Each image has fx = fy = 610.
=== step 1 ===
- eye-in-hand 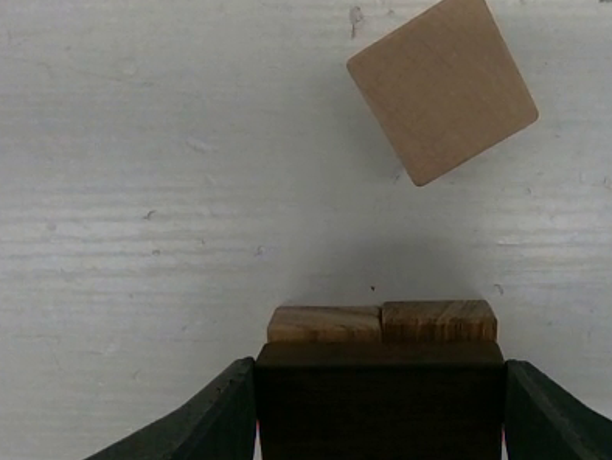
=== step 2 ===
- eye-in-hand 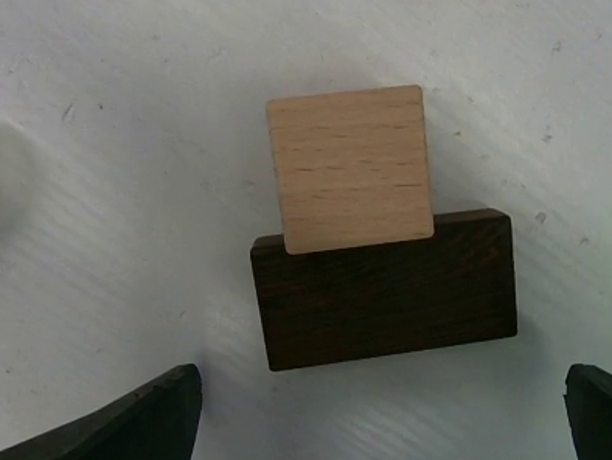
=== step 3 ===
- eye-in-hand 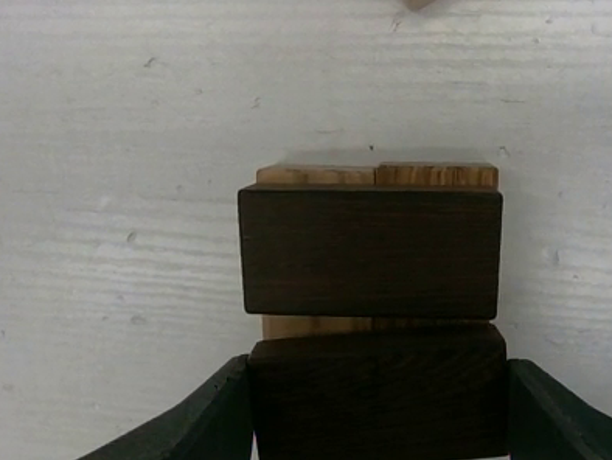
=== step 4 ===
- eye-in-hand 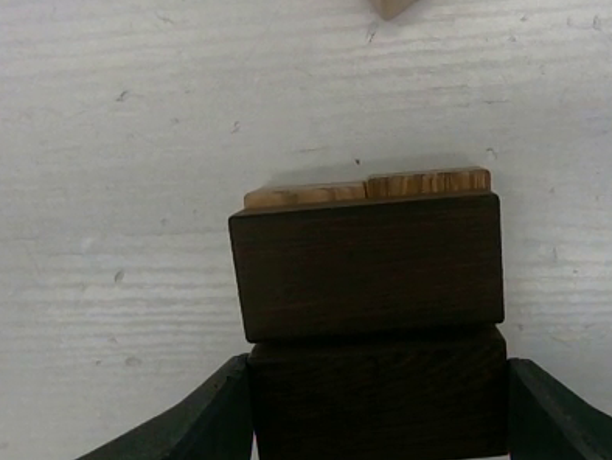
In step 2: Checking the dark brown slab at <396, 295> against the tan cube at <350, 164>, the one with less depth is the tan cube.
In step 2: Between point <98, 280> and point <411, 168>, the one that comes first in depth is point <411, 168>.
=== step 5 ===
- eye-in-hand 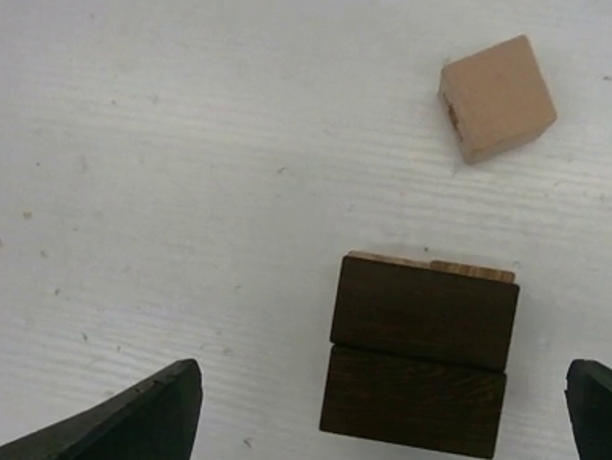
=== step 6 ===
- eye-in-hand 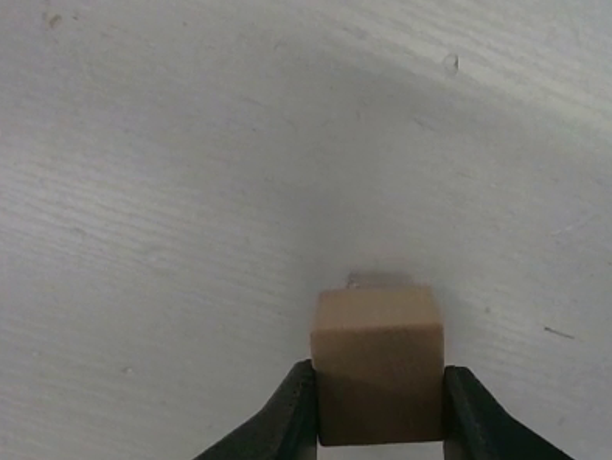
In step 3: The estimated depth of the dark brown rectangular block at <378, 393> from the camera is 136 millimeters.
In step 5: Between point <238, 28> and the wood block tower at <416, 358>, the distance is 140 millimeters.
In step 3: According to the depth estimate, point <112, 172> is 177 millimeters from the camera.
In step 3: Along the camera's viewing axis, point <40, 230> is 185 millimeters out.
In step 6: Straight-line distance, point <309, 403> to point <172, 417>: 80 millimeters.
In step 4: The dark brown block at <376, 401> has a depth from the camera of 135 millimeters.
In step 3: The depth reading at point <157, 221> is 177 millimeters.
